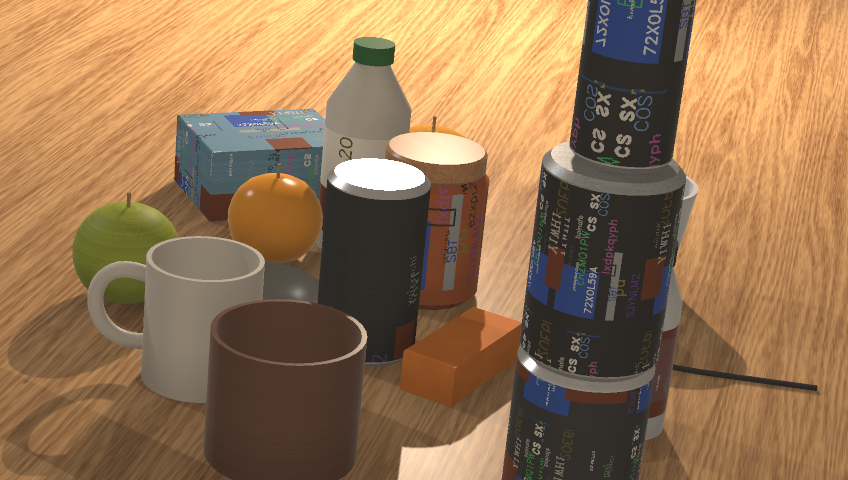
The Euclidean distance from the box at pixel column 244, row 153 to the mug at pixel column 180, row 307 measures 307 millimeters.
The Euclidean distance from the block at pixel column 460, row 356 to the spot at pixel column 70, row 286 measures 289 millimeters.
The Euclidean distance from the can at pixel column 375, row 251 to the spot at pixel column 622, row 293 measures 267 millimeters.
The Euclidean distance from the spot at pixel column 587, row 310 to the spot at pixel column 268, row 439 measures 207 millimeters.
